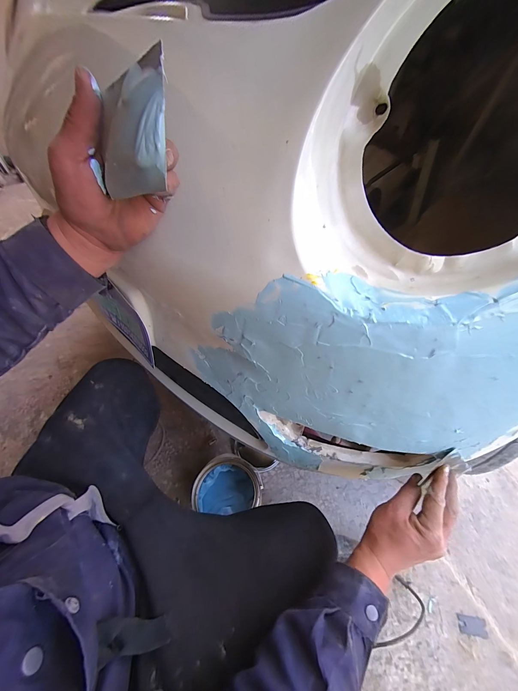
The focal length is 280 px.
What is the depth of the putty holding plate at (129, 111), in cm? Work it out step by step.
Endpoints: (158, 41), (160, 194)
Physical size ≈ 11.4 cm
Size in pixels = √((160 - 158)² + (194 - 41)²) = 153 px
Distance from the camera = focal length × physical size / size in pixels = 280 × 11.4 / 153 = 20.9 cm
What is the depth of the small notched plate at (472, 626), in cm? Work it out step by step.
Endpoints: (456, 614), (488, 638)
Physical size ≈ 8.7 cm
Size in pixels = √((488 - 456)² + (638 - 614)²) = 40 px
Distance from the camera = focal length × physical size / size in pixels = 280 × 8.7 / 40 = 60.9 cm
